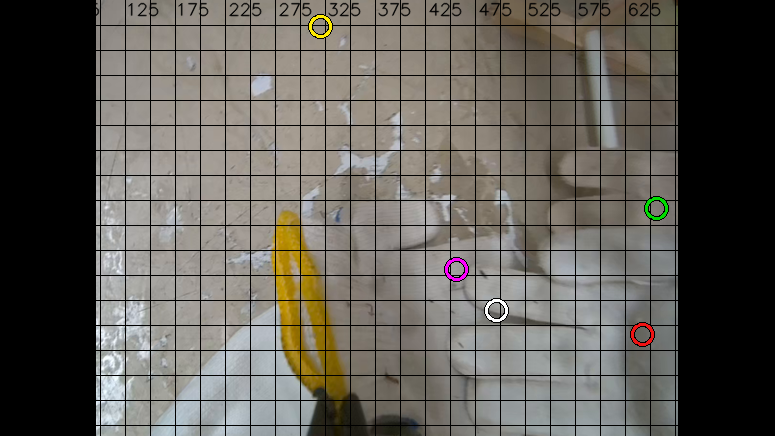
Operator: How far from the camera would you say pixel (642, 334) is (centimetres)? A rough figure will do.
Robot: 18 centimetres
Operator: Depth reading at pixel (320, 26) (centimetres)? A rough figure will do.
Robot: 23 centimetres
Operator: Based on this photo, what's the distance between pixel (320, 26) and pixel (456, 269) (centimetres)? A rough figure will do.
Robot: 19 centimetres
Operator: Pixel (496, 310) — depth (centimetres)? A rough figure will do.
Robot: 22 centimetres
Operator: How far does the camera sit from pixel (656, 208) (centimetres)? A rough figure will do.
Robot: 24 centimetres
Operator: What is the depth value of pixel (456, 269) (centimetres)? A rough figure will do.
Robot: 22 centimetres
